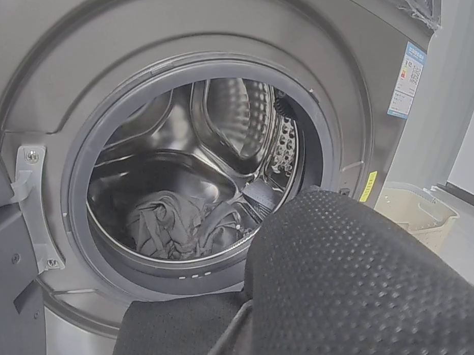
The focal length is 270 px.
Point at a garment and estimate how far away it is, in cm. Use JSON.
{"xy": [169, 226], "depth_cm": 40.9}
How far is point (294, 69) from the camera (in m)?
0.265
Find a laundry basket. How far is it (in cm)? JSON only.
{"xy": [411, 207], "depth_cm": 93.1}
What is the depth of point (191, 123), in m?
0.506
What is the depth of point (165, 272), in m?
0.346
